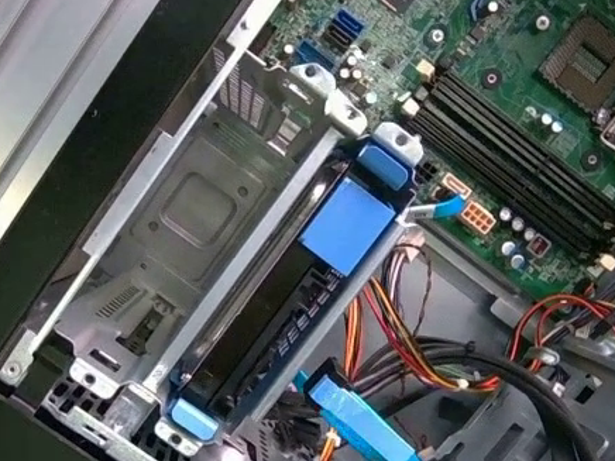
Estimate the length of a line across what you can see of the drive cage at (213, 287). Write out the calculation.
Actual span ~ 14.3 cm
Endpoints: (104, 455), (340, 94)
Apparent span = sqrt((340 - 104)**2 + (455 - 94)**2) = 431 px
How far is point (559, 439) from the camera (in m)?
0.258
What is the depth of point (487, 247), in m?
0.331
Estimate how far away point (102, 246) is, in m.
0.177
